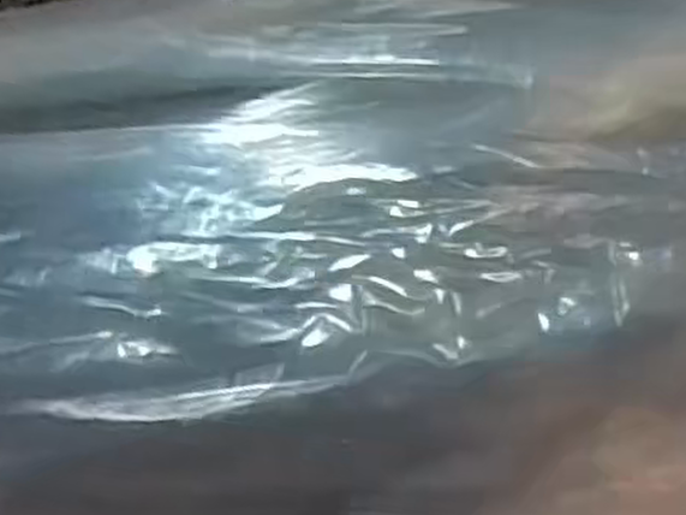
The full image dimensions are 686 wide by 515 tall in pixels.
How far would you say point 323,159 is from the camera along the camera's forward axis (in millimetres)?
423

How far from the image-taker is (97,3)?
1.483ft

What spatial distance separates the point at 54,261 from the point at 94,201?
0.037 metres

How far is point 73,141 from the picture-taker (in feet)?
1.483

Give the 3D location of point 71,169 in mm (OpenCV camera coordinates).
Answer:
(-123, -40, 433)

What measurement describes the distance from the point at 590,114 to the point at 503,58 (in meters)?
0.050

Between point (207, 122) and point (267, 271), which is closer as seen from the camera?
point (267, 271)

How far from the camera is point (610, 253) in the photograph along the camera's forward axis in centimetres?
38.3

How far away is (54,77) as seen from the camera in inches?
17.93

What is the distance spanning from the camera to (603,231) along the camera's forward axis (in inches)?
15.32

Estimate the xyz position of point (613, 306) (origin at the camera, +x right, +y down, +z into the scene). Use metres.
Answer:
(0.104, 0.019, 0.373)

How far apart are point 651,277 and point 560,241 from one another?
0.037 metres

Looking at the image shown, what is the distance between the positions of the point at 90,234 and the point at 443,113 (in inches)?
6.39

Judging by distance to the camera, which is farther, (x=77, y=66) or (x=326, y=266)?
(x=77, y=66)

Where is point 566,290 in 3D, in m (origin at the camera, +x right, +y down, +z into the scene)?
(0.087, 0.013, 0.375)

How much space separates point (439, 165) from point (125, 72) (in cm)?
16.2

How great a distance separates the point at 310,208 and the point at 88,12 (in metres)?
0.151

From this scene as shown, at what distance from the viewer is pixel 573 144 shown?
41.4 cm

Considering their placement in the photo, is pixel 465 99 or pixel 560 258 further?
pixel 465 99

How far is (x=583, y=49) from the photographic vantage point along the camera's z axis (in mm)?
443

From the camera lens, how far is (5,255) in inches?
15.30
